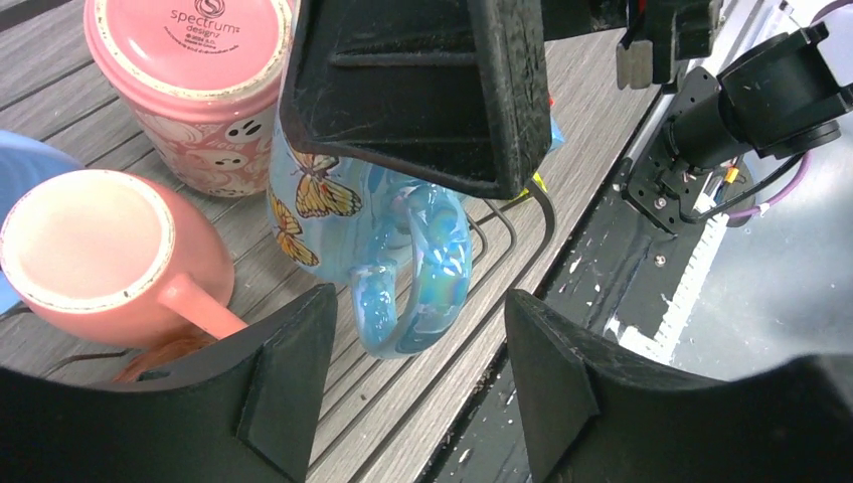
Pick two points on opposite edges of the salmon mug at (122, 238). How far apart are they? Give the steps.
Physical span: about 7.4 cm
Opposite edges: (122, 173), (122, 345)
Span in pixels = 345 - 173 = 172 px
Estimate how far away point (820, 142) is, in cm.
32.5
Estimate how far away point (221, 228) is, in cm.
29.8
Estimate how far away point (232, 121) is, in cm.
18.7
